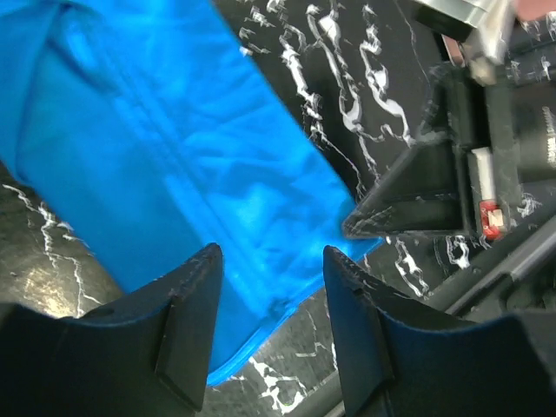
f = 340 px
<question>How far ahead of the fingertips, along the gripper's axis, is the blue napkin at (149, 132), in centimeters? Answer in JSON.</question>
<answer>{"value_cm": 9.5}</answer>
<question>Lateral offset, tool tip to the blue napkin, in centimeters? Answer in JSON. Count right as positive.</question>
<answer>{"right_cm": -8.1}</answer>
